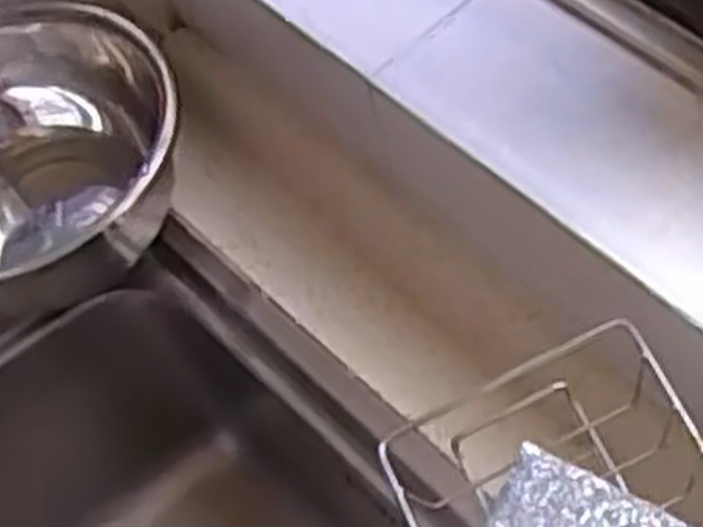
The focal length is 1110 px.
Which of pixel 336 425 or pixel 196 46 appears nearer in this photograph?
pixel 336 425

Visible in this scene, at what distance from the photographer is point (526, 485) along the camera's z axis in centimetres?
40.5

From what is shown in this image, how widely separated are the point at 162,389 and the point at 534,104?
38.9 centimetres

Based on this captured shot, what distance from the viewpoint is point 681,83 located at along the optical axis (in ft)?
1.657

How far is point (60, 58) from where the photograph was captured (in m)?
0.720

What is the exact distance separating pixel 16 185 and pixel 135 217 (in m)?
0.120

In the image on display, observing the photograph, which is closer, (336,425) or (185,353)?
(336,425)

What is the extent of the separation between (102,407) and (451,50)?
38.0 cm

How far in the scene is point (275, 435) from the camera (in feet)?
2.643

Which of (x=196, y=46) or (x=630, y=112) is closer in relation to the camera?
(x=630, y=112)

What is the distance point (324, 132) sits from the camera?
64.2 cm

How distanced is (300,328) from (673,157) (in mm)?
251

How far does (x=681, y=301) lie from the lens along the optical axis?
44.2cm

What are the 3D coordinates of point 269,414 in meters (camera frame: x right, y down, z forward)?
(-0.055, 0.108, 0.809)

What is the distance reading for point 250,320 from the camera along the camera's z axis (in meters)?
0.665

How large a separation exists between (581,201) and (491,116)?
0.226 ft

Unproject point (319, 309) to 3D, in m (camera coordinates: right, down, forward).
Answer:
(-0.016, 0.027, 0.649)

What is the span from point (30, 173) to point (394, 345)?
26.9cm

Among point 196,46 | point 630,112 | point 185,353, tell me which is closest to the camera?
point 630,112

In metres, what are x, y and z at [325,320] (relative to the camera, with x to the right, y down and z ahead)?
(-0.012, 0.033, 0.644)

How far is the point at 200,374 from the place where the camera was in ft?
2.648

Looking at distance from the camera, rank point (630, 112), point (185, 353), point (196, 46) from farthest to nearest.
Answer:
1. point (185, 353)
2. point (196, 46)
3. point (630, 112)

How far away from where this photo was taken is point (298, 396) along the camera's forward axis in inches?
25.26
